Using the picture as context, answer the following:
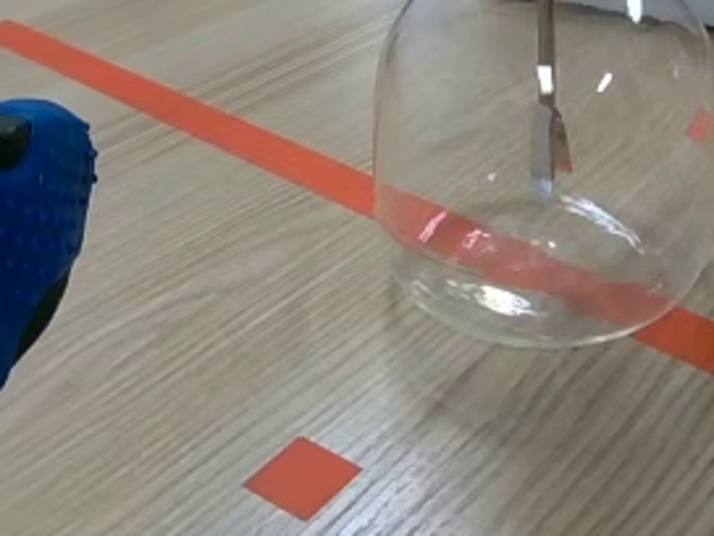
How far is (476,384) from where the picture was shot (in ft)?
0.875

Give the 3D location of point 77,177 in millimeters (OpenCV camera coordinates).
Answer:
(-29, -10, 110)

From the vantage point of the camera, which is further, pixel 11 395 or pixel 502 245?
pixel 11 395

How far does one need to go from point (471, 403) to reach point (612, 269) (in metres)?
0.049

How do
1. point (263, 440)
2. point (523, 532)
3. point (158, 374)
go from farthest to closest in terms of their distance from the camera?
point (158, 374), point (263, 440), point (523, 532)

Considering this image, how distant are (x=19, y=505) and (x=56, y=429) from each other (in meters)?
0.024

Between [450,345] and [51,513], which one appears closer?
[51,513]

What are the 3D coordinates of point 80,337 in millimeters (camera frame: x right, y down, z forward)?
(-77, 19, 294)

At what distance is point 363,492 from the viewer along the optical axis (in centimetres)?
24.1

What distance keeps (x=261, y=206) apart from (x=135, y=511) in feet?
0.423

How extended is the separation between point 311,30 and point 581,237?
254 millimetres

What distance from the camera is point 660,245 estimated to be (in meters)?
0.251

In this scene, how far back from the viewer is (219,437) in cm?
25.8

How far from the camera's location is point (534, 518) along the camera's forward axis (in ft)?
0.757

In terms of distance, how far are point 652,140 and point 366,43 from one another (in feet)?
0.765

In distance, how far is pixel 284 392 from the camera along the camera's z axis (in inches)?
10.63

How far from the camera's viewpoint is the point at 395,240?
275 millimetres

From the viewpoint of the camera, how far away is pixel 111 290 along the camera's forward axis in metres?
0.311

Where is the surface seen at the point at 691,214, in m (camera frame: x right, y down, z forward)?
(0.083, -0.013, 0.252)

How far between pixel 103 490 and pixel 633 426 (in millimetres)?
126

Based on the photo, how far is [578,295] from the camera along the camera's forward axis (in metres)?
0.254

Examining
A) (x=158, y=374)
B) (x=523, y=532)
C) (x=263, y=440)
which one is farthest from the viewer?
(x=158, y=374)

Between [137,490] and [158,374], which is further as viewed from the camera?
[158,374]
